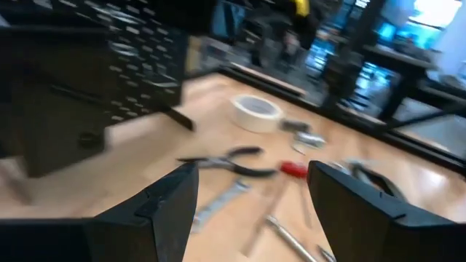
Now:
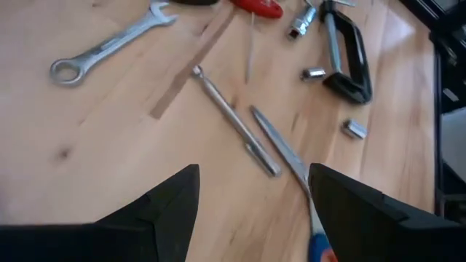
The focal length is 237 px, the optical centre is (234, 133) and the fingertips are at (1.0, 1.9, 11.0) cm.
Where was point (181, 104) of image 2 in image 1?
[264, 246]
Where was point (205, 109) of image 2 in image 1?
[282, 249]
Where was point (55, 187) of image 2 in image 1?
out of view
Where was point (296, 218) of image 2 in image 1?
out of view
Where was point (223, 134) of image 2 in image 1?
out of view
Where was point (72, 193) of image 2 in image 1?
out of view
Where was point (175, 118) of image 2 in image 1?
[260, 257]
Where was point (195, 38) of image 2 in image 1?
[264, 197]
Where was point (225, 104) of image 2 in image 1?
[295, 242]
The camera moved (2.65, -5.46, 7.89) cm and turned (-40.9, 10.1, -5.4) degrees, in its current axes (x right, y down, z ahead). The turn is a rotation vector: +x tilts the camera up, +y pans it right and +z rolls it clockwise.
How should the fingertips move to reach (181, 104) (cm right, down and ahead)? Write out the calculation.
Same point in image 1: (264, 246)
Lens distortion: small
Corrected for the turn = (264, 246) rotated by (40.9, -10.1, 5.4) degrees = (218, 68)
Disparity in x = 218 - 181 = 37 px
Pixels from centre = 218 - 234 = -16 px
Depth = (focal length * move right - pixels from centre * move ahead) / disparity = (237 * 2.65 - (-16) * 7.89) / 37 = (628.05 - (-126.24)) / 37 = 754.29 / 37 = 20.4 cm
Right of the camera = (x - centre x) * depth / focal length = (181 - 234) * 20.4 / 237 = -4.6 cm
Down from the camera = (y - centre y) * depth / focal length = (104 - 133) * 20.4 / 237 = -2.5 cm
Offset = (right, down, depth) - fingertips = (-4.6, -2.5, 20.4) - (1.0, 1.9, 11.0) = (-5.6, -4.4, 9.4) cm
Would the fingertips close on that exact spot? no
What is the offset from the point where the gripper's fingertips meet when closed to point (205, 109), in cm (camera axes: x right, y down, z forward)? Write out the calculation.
Same point in image 1: (282, 249)
Lens distortion: small
Corrected for the turn = (282, 249) rotated by (40.9, -10.1, 5.4) degrees = (234, 71)
Disparity in y = 71 - 109 = -38 px
Pixels from centre = 71 - 133 = -62 px
Depth = (focal length * move down - pixels from centre * move ahead) / disparity = (237 * (-5.46) - (-62) * 7.89) / (-38) = (-1294.02 - (-489.18)) / (-38) = -804.84 / (-38) = 21.2 cm
Right of the camera = (x - centre x) * depth / focal length = (205 - 234) * 21.2 / 237 = -2.6 cm
Down from the camera = (y - centre y) * depth / focal length = (109 - 133) * 21.2 / 237 = -2.1 cm
Offset = (right, down, depth) - fingertips = (-2.6, -2.1, 21.2) - (1.0, 1.9, 11.0) = (-3.6, -4.0, 10.2) cm
Would the fingertips close on that exact spot? no
